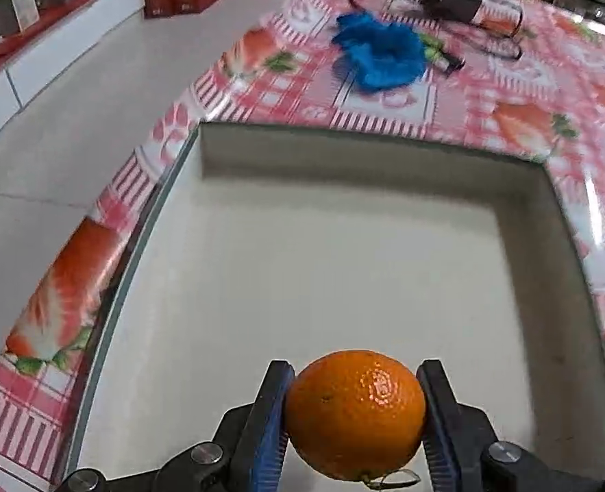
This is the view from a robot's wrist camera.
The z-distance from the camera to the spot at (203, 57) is 149 cm.
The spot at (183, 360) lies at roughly 18 cm from the camera.
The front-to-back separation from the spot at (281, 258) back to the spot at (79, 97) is 113 cm.
